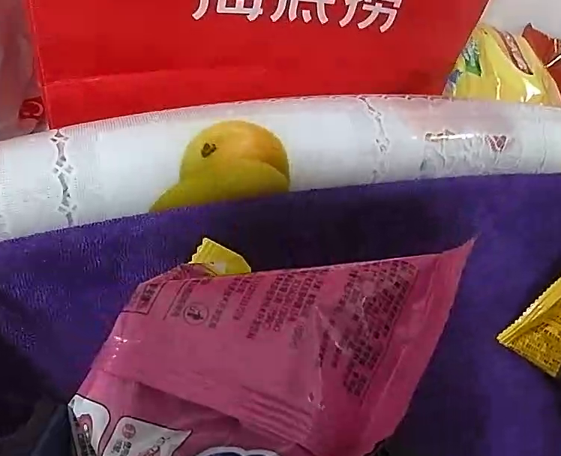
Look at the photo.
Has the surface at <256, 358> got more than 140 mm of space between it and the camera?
Nope

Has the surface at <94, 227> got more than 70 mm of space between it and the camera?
Yep

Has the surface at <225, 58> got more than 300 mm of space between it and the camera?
Nope

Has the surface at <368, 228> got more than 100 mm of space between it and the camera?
Yep

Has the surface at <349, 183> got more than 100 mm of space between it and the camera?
Yep

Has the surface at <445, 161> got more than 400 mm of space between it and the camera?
Nope

